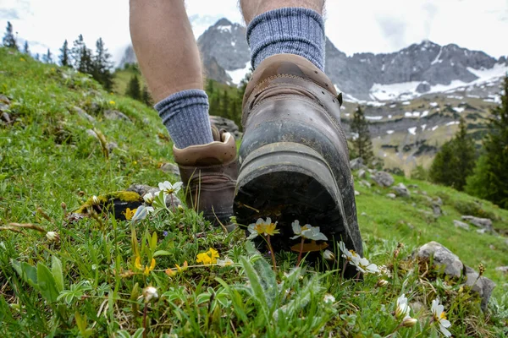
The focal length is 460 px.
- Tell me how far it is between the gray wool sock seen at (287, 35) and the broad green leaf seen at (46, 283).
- About 38.5 centimeters, straight-line.
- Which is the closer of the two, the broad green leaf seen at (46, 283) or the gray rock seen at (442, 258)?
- The broad green leaf is in front.
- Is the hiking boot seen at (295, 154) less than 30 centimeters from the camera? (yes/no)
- No.
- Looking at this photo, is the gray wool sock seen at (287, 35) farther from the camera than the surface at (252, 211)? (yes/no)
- Yes.
